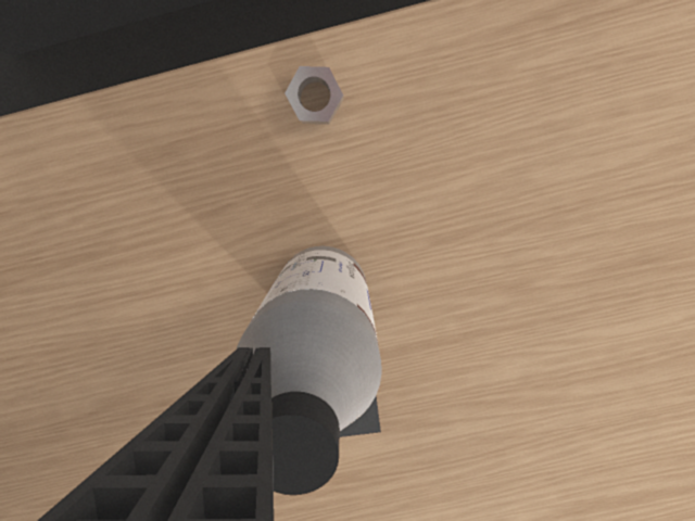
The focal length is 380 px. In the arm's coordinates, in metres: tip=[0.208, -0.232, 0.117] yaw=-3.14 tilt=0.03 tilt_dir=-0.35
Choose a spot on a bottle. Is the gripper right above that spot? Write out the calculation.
Bottle: at (316, 363)
Where the gripper would land: (273, 314)
Gap right in the image ≈ 0.020 m
Gap up in the image ≈ -0.010 m
Image right, in the arm's axes = (cos(yaw), sin(yaw)) = (cos(-3.14), sin(-3.14)) = (-1.000, -0.002)
Image up, in the arm's axes = (-sin(yaw), cos(yaw)) = (0.002, -1.000)
Move = gap right × image right + gap up × image up = 0.020 × (-1.000, -0.002) + (-0.010) × (0.002, -1.000) = (-0.020, 0.010) m
New position = tip + move = (0.208, -0.232) + (-0.020, 0.010) = (0.188, -0.222) m
Length of the move = √((-0.020)² + 0.010²) = 0.022 m
Lined up (within 0.02 m)? 0.022 ≥ 0.02, so no
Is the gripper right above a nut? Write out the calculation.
Nut: at (306, 79)
Where the gripper would land: (273, 314)
Gap right in the image ≈ 0.003 m
Gap up in the image ≈ 0.116 m
Image right, in the arm's axes = (cos(yaw), sin(yaw)) = (cos(-3.14), sin(-3.14)) = (-1.000, -0.002)
Image up, in the arm's axes = (-sin(yaw), cos(yaw)) = (0.002, -1.000)
Move = gap right × image right + gap up × image up = 0.003 × (-1.000, -0.002) + 0.116 × (0.002, -1.000) = (-0.003, -0.116) m
New position = tip + move = (0.208, -0.232) + (-0.003, -0.116) = (0.205, -0.348) m
Length of the move = √((-0.003)² + (-0.116)²) = 0.116 m
Lined up (within 0.02 m)? 0.116 ≥ 0.02, so no
